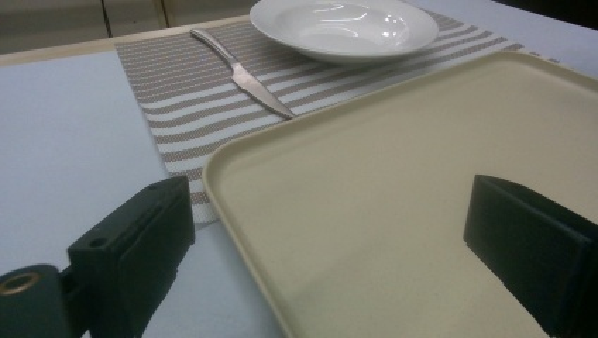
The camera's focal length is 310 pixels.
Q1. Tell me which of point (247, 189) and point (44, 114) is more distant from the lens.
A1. point (44, 114)

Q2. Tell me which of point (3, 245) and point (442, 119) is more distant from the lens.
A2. point (442, 119)

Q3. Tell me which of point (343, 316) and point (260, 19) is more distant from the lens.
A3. point (260, 19)

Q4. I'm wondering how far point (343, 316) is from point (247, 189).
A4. 9.6 cm

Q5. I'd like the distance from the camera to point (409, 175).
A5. 21.4 cm

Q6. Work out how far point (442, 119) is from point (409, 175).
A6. 8.3 cm

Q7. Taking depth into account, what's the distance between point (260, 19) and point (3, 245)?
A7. 29.6 cm

